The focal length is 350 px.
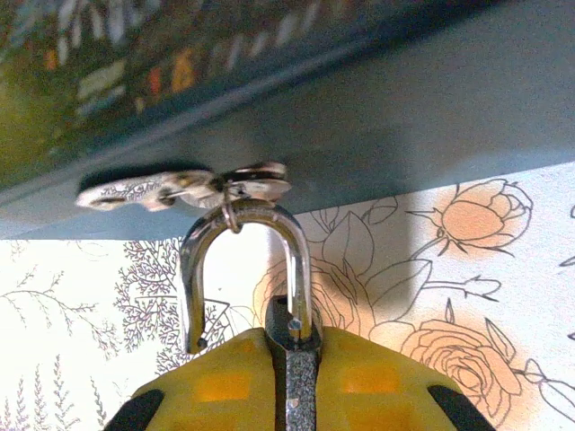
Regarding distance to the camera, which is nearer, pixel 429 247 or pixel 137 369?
pixel 429 247

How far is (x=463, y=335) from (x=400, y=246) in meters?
0.026

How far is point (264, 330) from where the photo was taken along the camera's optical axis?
3.45 inches

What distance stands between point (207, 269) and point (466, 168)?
0.090 meters

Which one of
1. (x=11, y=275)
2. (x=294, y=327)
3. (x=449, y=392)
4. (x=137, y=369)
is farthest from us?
(x=11, y=275)

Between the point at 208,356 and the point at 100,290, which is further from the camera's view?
the point at 100,290

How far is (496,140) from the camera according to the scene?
6.2cm

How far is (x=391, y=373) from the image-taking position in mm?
70

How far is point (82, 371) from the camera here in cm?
15.9

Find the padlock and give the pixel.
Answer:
(299,269)

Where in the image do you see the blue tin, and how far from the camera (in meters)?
[359, 126], 0.051 meters

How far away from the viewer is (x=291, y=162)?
0.063m

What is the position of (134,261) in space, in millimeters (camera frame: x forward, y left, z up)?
(147, 65, -20)

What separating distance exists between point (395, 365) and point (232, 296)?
0.212ft

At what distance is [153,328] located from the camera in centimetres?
13.8

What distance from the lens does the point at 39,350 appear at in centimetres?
17.9

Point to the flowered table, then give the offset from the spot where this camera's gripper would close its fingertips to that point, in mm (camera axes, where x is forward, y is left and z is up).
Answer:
(468, 296), offset (-9, -42, 16)

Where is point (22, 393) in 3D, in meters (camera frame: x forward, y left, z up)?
(0.183, 0.141, -0.094)

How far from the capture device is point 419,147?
6.2 centimetres

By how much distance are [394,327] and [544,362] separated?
33 millimetres
